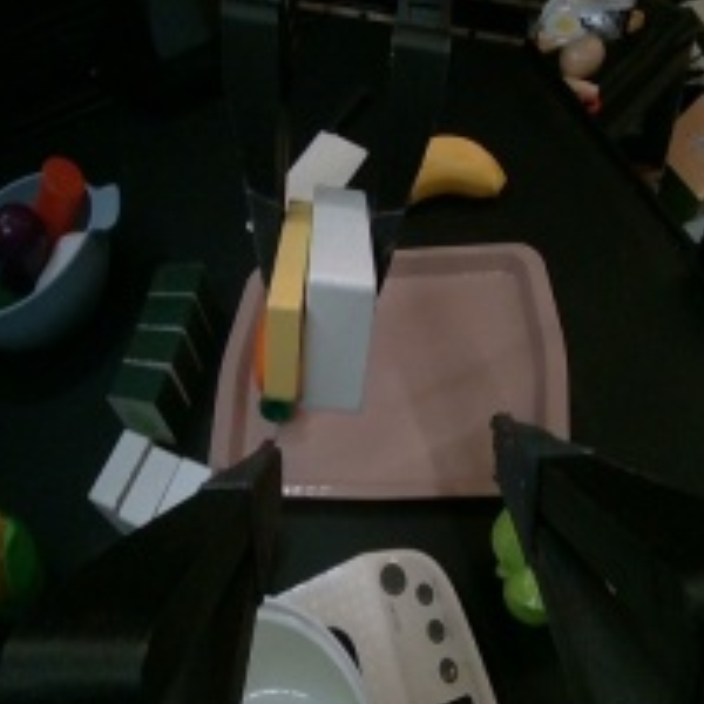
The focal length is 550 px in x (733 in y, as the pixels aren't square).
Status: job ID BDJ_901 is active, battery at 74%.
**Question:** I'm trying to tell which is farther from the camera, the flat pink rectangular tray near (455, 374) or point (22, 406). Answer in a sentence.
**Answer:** Point (22, 406), it's more distant.

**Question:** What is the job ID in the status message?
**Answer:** The job ID is BDJ_901.

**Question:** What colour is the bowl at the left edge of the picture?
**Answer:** The bowl at the left edge is blue-grey.

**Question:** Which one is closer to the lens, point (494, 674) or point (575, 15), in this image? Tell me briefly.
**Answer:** Closer: point (494, 674)

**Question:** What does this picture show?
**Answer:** A dark tabletop seen from a gripper's camera, with a pink tray, colourful blocks, bowls and what look like toy foods around it.

